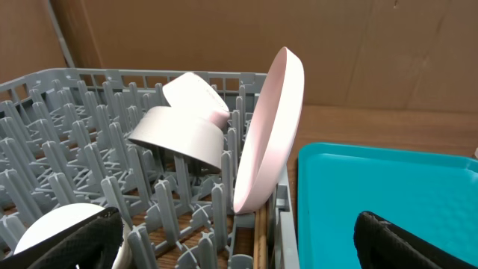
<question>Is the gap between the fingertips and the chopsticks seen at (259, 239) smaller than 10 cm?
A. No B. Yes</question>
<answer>A. No</answer>
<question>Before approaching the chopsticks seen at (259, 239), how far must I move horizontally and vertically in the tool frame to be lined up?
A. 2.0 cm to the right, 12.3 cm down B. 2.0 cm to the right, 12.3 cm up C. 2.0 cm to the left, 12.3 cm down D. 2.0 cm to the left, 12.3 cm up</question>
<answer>A. 2.0 cm to the right, 12.3 cm down</answer>
